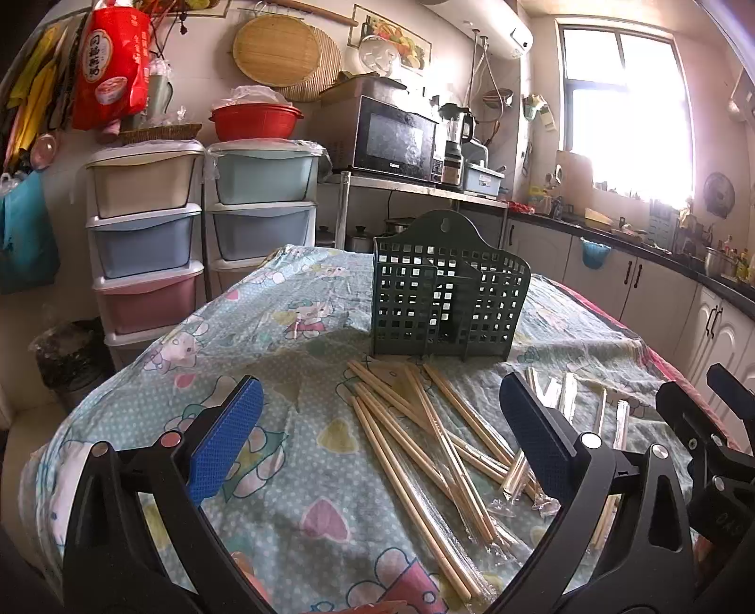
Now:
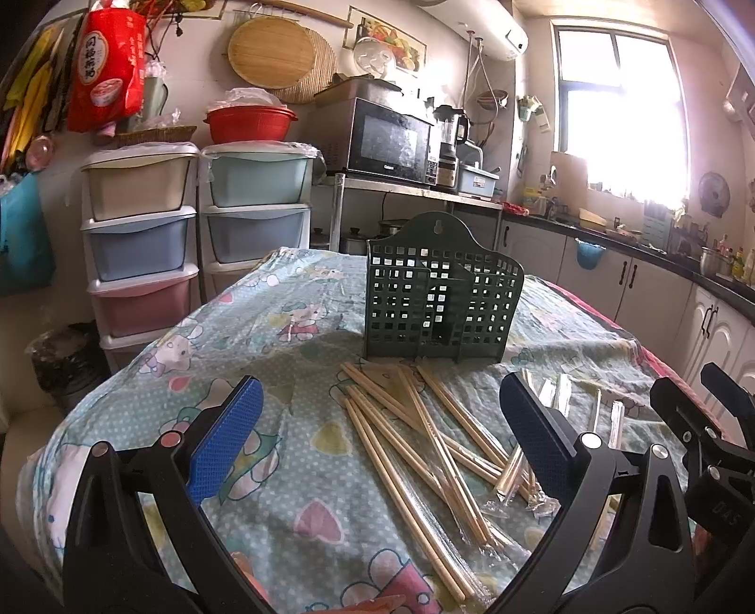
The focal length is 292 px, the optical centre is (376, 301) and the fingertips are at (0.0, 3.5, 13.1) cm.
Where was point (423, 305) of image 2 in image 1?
[430, 303]
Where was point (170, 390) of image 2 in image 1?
[176, 387]
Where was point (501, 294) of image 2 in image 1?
[507, 293]
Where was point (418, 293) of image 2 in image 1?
[425, 291]
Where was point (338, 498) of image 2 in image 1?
[345, 496]
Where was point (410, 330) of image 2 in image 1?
[417, 328]
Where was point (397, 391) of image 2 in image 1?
[404, 389]
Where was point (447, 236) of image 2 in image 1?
[453, 235]
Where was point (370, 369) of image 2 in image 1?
[376, 367]
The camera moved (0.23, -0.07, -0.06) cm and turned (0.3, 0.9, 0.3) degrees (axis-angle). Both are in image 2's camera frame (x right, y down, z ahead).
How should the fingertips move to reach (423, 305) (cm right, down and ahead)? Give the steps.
Match in image 1: (430, 303)
Lens distortion: small
Corrected for the turn = (430, 303) rotated by (-0.3, -0.9, -0.3) degrees = (425, 304)
Parallax in x = 425 − 423 = 2 px, too small to triangulate
Estimated depth ≈ 30.4 cm
Right of the camera = (x − centre x) × depth ÷ focal length = (423 − 376) × 30.4 ÷ 292 = 4.9 cm
Down from the camera = (y − centre y) × depth ÷ focal length = (305 − 301) × 30.4 ÷ 292 = 0.4 cm
From the fingertips = (right, down, depth) − fingertips = (4.9, 0.4, 30.4) − (0.0, 3.5, 13.1) = (4.9, -3.1, 17.3) cm
Between the fingers? no
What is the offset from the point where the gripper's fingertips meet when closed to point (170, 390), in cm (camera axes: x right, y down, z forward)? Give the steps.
Match in image 1: (176, 387)
Lens distortion: too large to triangulate
Estimated depth ≈ 21.3 cm
Right of the camera ≈ -19.2 cm
Down from the camera ≈ 8.3 cm
From the fingertips = (right, down, depth) − fingertips = (-19.2, 8.3, 21.3) − (0.0, 3.5, 13.1) = (-19.2, 4.8, 8.2) cm
Between the fingers? no
